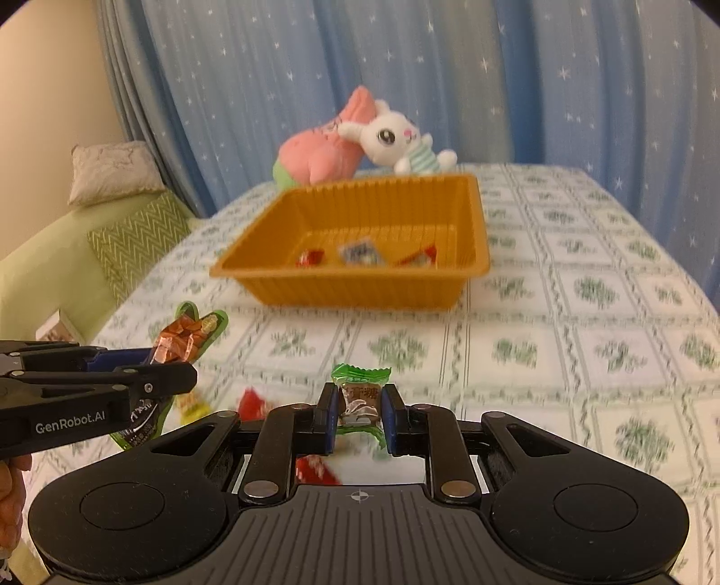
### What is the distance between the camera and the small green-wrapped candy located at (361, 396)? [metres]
Around 0.134 m

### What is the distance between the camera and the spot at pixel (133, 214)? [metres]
Around 1.076 m

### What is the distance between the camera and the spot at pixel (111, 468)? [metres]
Around 0.052 m

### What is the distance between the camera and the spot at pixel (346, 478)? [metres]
Around 0.203 m

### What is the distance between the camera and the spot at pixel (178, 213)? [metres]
Around 1.212 m

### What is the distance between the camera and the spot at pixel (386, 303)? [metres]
Around 0.319 m

